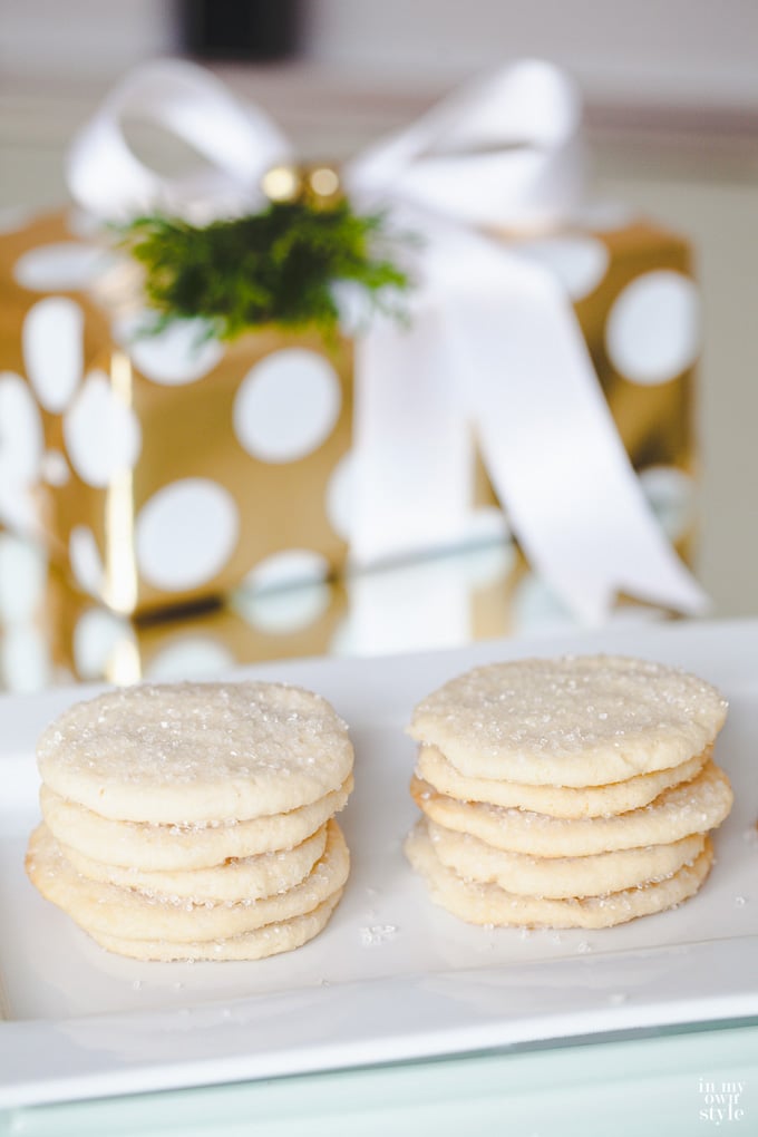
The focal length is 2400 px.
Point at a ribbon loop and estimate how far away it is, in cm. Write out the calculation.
Location: (190, 123)
Endpoints: (69, 159), (281, 134)
Apparent span = sqrt((281 - 69)^2 + (159 - 134)^2) = 213 px
Real span ≈ 6.5 cm
Depth = focal length * real span / apparent span = 2400 * 6.5 / 213 = 73.2 cm
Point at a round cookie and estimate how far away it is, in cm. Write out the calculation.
Location: (585, 833)
Endpoints: (428, 816), (726, 814)
Apparent span = sqrt((726 - 428)^2 + (816 - 814)^2) = 298 px
Real span ≈ 6.2 cm
Depth = focal length * real span / apparent span = 2400 * 6.2 / 298 = 49.9 cm
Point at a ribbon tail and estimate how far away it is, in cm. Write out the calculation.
Location: (557, 443)
Endpoints: (465, 241), (625, 592)
Apparent span = sqrt((625 - 465)^2 + (592 - 241)^2) = 386 px
Real span ≈ 11.4 cm
Depth = focal length * real span / apparent span = 2400 * 11.4 / 386 = 70.9 cm
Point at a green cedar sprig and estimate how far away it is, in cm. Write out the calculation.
Location: (264, 268)
Endpoints: (146, 272), (400, 270)
Apparent span = sqrt((400 - 146)^2 + (272 - 270)^2) = 254 px
Real span ≈ 7.2 cm
Depth = focal length * real span / apparent span = 2400 * 7.2 / 254 = 68.0 cm
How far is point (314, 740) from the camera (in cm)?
50.3
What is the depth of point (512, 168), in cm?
74.3
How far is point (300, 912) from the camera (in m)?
0.500
